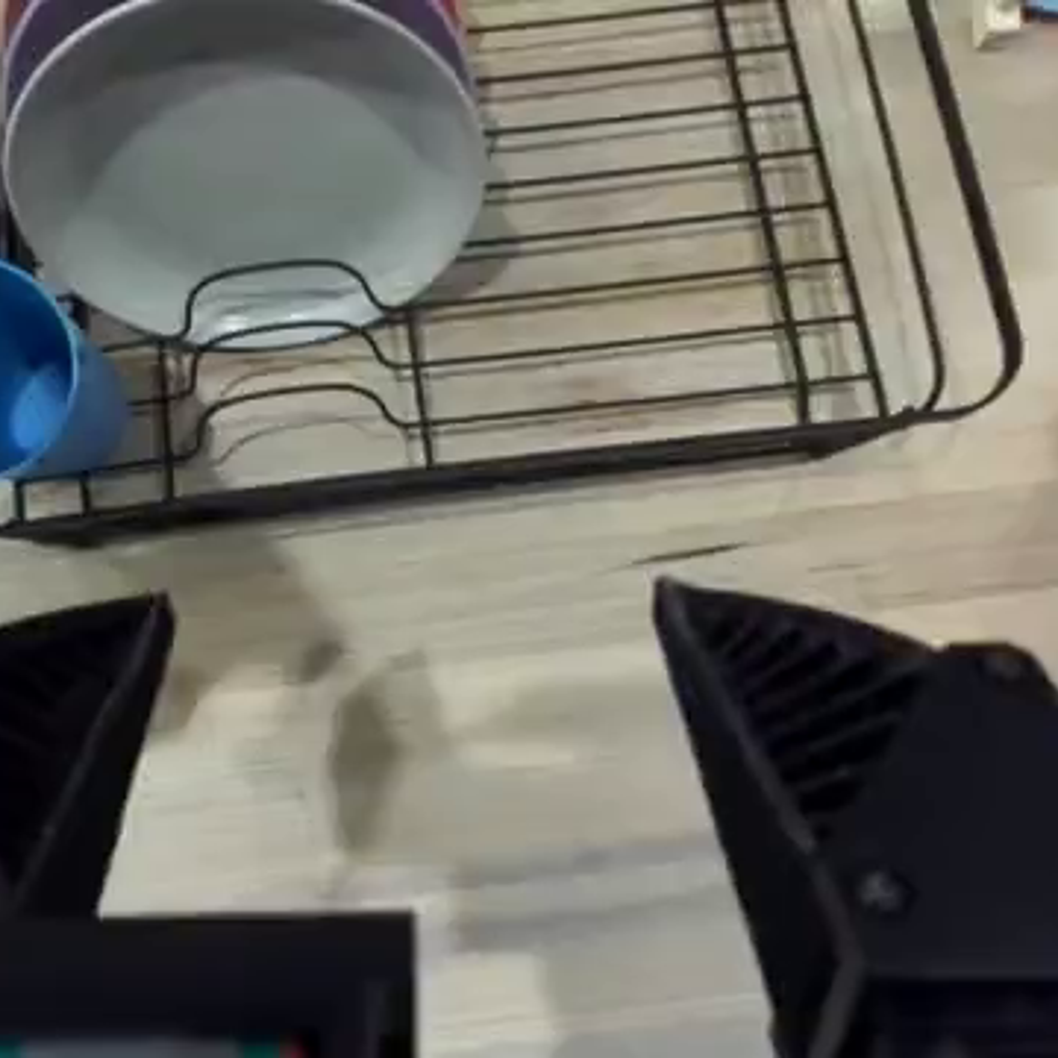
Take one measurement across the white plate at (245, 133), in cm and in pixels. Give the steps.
Actual span ≈ 17.5 cm
Edge pixels: (4, 173), (486, 173)
Span in the image = 486 - 4 = 482 px
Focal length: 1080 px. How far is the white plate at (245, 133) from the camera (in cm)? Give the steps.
Depth = focal length * actual span / span in the image = 1080 * 17.5 / 482 = 39.2 cm
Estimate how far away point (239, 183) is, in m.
0.418
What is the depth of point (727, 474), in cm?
46.2
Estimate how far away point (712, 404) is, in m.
0.467
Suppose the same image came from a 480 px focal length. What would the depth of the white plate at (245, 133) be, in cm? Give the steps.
Depth = focal length * actual span / span in the image = 480 * 17.5 / 482 = 17.4 cm
